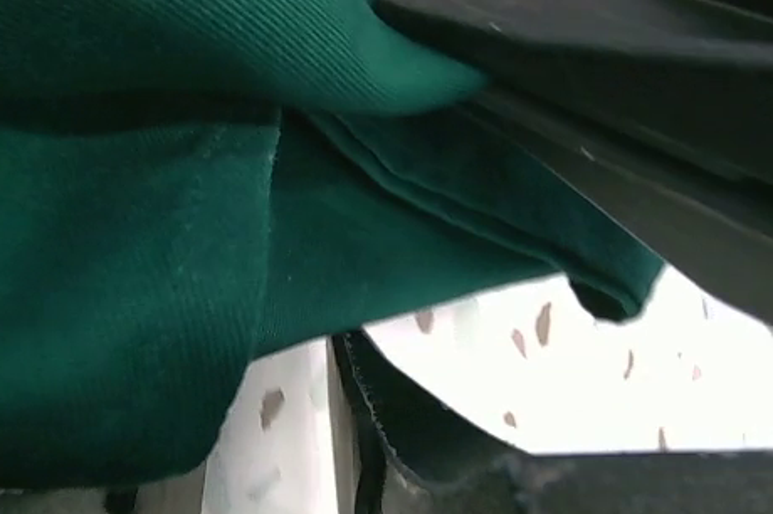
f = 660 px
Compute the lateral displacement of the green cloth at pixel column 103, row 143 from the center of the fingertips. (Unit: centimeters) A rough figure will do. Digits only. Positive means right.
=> -2
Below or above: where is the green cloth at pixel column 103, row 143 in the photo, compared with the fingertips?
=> above
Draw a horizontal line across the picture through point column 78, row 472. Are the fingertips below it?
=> no
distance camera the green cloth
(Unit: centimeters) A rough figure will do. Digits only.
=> 9
